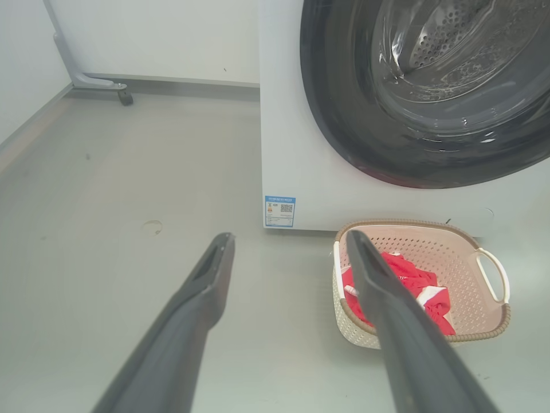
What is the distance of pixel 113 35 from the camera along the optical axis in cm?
109.5

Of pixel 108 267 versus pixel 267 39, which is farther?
pixel 108 267

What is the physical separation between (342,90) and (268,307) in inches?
18.08

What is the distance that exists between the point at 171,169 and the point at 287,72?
63.0 centimetres

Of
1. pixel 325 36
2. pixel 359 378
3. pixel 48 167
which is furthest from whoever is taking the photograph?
pixel 48 167

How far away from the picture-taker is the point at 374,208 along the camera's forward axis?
64.7 centimetres

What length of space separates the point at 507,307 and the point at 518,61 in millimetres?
403

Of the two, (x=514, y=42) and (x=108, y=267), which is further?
(x=108, y=267)

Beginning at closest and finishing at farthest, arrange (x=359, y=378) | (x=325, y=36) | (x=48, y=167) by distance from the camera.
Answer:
1. (x=325, y=36)
2. (x=359, y=378)
3. (x=48, y=167)

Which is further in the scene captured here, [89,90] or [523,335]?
[89,90]

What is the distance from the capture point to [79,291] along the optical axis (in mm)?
646

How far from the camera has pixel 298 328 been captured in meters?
0.587

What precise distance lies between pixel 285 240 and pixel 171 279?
291mm

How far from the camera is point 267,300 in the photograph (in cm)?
63.0

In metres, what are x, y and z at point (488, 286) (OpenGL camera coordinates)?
(0.410, -0.153, -0.496)

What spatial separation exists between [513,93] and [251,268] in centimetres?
61.2

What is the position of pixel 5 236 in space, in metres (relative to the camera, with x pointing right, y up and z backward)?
(-0.696, -0.076, -0.749)

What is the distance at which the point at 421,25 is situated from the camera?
396 mm

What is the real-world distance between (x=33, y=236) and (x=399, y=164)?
35.42 inches

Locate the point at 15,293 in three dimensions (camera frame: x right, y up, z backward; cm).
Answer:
(-57.9, -19.5, -63.9)

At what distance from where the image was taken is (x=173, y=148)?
3.344 feet

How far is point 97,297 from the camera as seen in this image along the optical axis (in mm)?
634

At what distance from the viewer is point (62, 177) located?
910 mm
